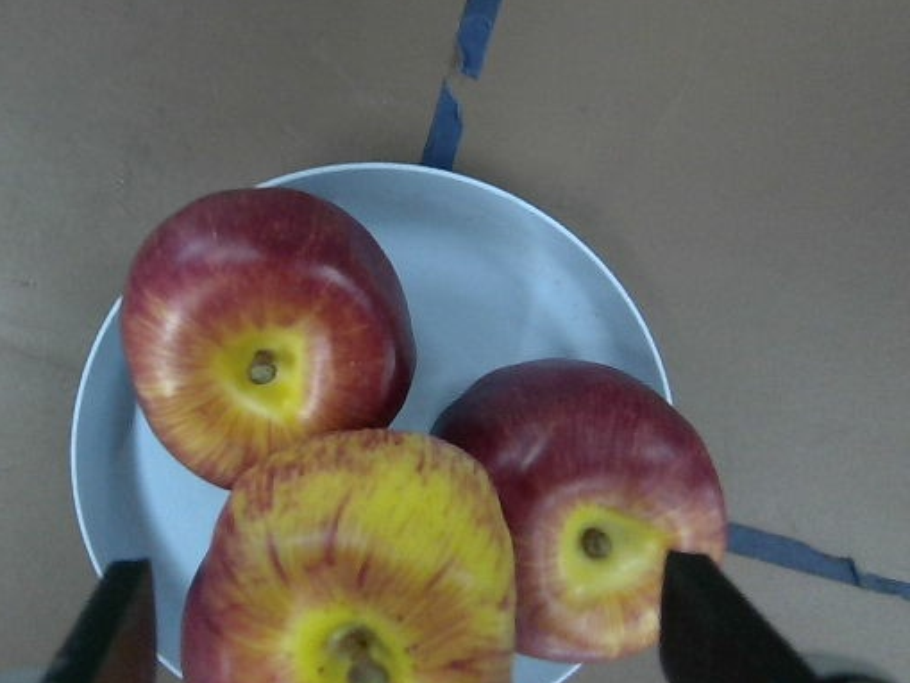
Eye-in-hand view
Distance and direction, both horizontal and vertical, from the gripper's aim to the plate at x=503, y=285? Use m. Round it. Number only. Use signs: + is right and down.
Answer: 0.04, -0.05
Along the gripper's pointing direction, would the plate lie beyond a 0.04m advance?
Answer: Yes
Is the tool tip left of the yellow-streaked apple at x=351, y=583?
Answer: No
